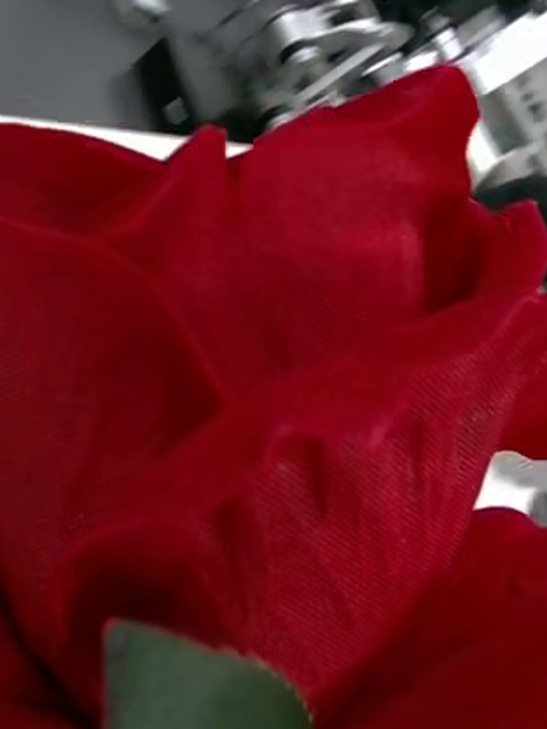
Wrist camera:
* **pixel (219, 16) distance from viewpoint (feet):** 11
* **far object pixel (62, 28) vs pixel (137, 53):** pixel (137, 53)
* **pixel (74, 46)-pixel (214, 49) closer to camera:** pixel (74, 46)
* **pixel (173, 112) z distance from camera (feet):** 7
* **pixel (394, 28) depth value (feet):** 7
